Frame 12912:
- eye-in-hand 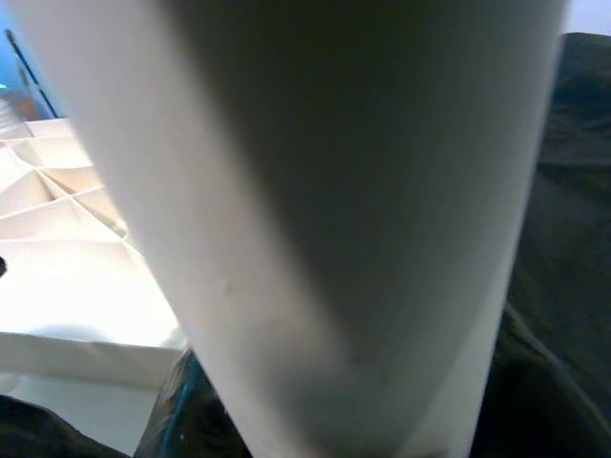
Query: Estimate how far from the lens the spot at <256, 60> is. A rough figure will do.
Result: 4 cm
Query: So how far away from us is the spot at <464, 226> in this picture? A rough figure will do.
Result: 5 cm
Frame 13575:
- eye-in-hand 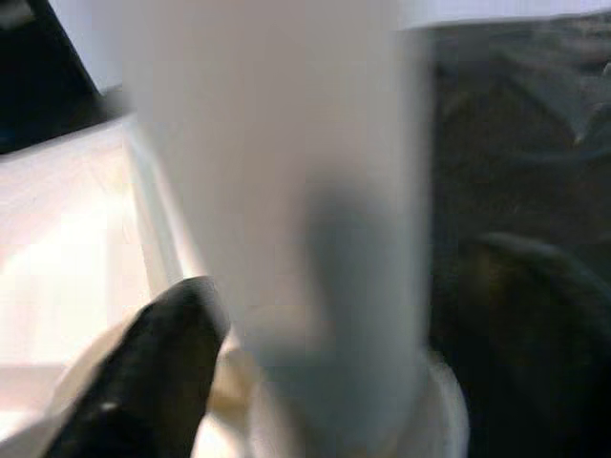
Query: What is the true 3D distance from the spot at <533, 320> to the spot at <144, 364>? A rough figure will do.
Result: 7 cm
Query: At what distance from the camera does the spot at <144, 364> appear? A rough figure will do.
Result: 7 cm
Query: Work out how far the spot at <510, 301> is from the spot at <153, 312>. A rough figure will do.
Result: 7 cm
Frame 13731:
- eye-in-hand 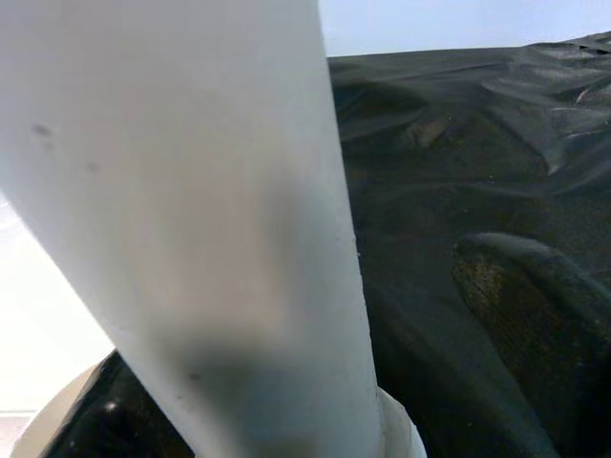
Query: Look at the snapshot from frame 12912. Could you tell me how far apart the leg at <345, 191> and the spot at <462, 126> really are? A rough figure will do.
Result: 2 cm
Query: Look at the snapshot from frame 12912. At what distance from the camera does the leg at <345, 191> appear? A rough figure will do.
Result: 5 cm
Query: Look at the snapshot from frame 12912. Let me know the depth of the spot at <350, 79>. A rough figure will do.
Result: 4 cm
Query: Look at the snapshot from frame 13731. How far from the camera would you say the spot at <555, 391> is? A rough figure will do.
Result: 6 cm
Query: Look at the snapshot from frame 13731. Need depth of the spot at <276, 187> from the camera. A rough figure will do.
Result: 7 cm
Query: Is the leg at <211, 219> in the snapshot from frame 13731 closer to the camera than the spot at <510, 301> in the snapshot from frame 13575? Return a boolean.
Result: True
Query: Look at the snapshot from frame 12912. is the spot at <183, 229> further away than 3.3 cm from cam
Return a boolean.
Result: True
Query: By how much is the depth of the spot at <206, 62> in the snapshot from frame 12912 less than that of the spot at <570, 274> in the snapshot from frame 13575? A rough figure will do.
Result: 3 cm
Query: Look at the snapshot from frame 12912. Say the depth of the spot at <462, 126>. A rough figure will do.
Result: 5 cm
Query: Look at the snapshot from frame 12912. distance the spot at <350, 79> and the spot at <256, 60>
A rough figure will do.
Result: 1 cm
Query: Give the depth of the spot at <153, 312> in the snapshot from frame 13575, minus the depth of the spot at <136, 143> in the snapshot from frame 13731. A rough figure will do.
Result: 2 cm
